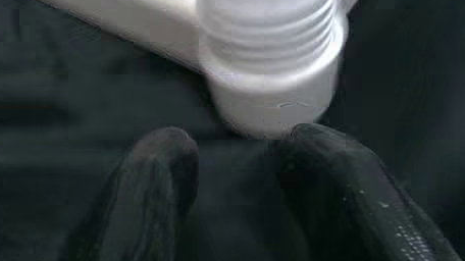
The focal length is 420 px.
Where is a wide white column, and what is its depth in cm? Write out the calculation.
Position in the image: (272, 25)
Endpoints: (198, 7), (338, 7)
Size in the image = 338 - 198 = 140 px
Actual size ≈ 3.5 cm
Depth = focal length * actual size / size in the image = 420 * 3.5 / 140 = 10.5 cm
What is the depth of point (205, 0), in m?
0.107
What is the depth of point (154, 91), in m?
0.150
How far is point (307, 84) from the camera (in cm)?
10.9
